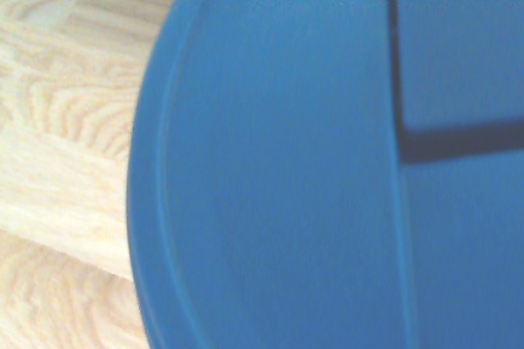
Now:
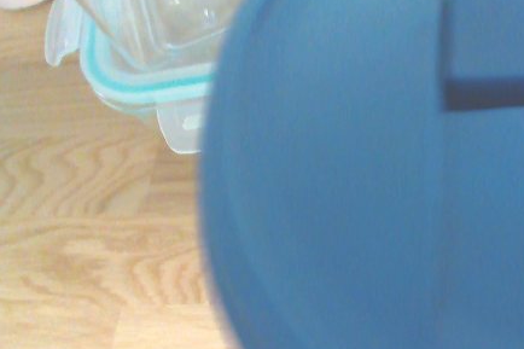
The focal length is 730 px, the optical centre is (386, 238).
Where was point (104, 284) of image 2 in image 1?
[0, 93]
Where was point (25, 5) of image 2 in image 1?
out of view
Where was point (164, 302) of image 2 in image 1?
[46, 130]
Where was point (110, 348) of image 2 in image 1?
out of view
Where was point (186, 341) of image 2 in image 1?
[51, 175]
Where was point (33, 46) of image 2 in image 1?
out of view
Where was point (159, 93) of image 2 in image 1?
out of view
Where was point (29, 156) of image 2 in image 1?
out of view
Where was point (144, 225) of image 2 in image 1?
[55, 45]
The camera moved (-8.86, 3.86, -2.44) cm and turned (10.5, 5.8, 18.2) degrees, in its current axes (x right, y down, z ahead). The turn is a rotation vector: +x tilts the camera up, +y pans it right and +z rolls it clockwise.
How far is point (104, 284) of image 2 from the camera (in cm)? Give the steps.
Match in image 1: (0, 93)
Lens distortion: small
Without the rotation = (0, 93) rotated by (-10.5, -5.8, -18.2) degrees = (-104, 368)
Shift in x = -104 - 104 = -208 px
Pixels from centre = -104 - 386 = -490 px
Depth = (focal length * move right - pixels from centre * move ahead) / shift = (730 * (-8.86) - (-490) * (-2.44)) / (-208) = (-6467.8 - 1195.6) / (-208) = -7663.4 / (-208) = 36.8 cm
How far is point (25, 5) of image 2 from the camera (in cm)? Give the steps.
Match in image 1: out of view, so can't triangulate
Estimated depth: about 45.0 cm
